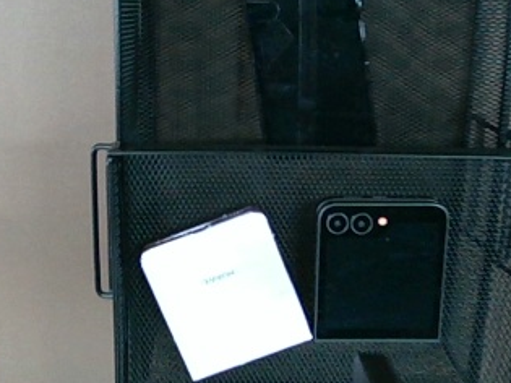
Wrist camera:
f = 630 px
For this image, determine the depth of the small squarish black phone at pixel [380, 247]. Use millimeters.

roughly 345 millimeters

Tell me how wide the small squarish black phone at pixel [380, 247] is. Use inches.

roughly 2.8 inches

